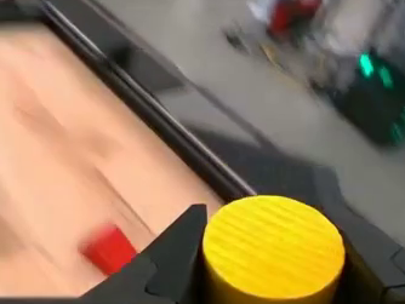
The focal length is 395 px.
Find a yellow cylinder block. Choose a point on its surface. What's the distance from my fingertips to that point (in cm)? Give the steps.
Where the fingertips would meet: at (251, 221), depth ≈ 10.9 cm
Yellow cylinder block: at (273, 260), depth ≈ 7.6 cm
Ahead = object depth − fingertip depth = 7.6 − 10.9 = -3.3 cm
Right of the fingertips ≈ 0.1 cm
Down from the fingertips ≈ 0.2 cm
Distance = √(ahead² + right² + down²) = √((-3.3)² + 0.1² + 0.2²) = 3.3 cm
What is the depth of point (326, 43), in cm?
359.9
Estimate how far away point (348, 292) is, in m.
0.073
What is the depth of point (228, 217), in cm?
8.4
